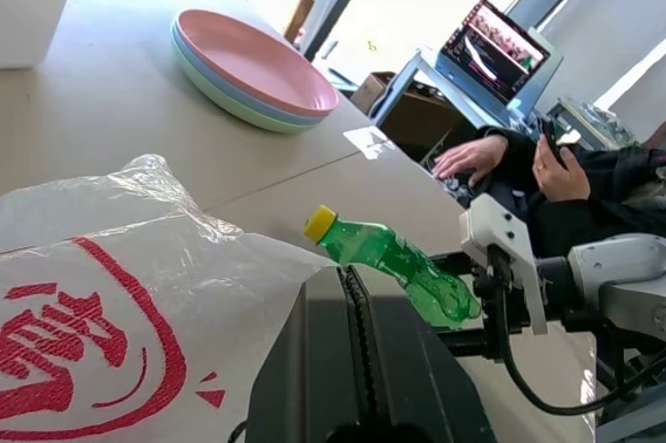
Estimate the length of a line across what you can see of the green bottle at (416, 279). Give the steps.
Real span ≈ 14.3 cm
Endpoints: (314, 213), (473, 317)
Span in pixels = √((473 − 314)² + (317 − 213)²) = 190 px
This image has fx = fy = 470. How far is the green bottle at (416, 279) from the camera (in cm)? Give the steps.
Depth = focal length × real span / span in pixels = 470 × 14.3 / 190 = 35.4 cm
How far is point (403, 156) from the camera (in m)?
0.701
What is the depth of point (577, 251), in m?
0.328
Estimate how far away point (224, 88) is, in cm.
44.1
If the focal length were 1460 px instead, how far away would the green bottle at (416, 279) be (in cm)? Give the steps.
Depth = focal length × real span / span in pixels = 1460 × 14.3 / 190 = 109.9 cm
